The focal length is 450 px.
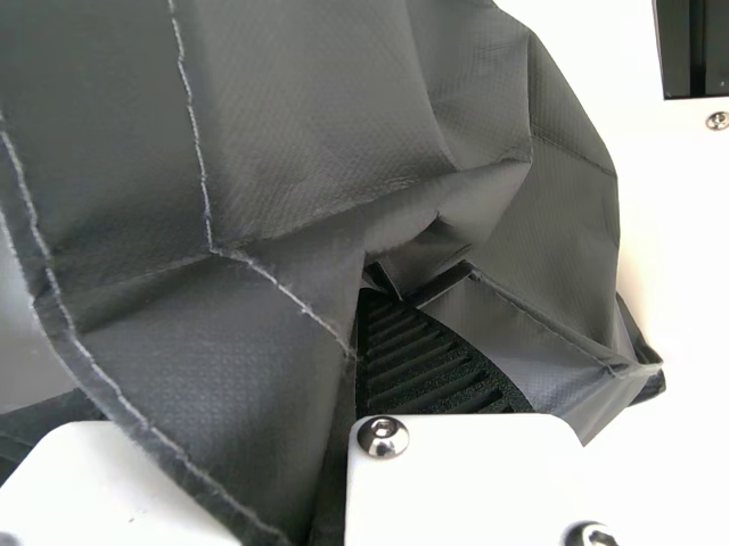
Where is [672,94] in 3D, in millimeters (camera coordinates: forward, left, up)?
(325, -226, 131)

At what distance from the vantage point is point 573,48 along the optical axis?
31.6cm

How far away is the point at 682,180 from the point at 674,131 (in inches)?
1.56

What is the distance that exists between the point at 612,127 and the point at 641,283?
128 mm

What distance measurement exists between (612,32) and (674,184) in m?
0.114

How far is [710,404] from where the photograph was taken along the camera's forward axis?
27.1 cm

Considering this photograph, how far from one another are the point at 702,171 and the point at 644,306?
0.102 meters

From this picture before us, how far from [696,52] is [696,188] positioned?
0.285 feet

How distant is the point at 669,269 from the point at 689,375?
7.1 cm

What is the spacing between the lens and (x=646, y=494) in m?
0.278

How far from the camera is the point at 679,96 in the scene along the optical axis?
324mm

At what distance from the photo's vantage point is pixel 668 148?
0.322 m

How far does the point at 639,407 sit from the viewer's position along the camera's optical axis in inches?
11.48

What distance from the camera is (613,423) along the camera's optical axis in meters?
0.298

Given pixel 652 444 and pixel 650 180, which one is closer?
pixel 652 444

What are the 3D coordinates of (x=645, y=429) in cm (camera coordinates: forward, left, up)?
(28.7, -18.1, -10.2)

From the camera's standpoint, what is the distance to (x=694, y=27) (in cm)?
26.6

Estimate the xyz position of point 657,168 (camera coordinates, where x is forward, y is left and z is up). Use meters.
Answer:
(0.322, -0.213, 0.075)

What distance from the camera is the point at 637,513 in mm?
278
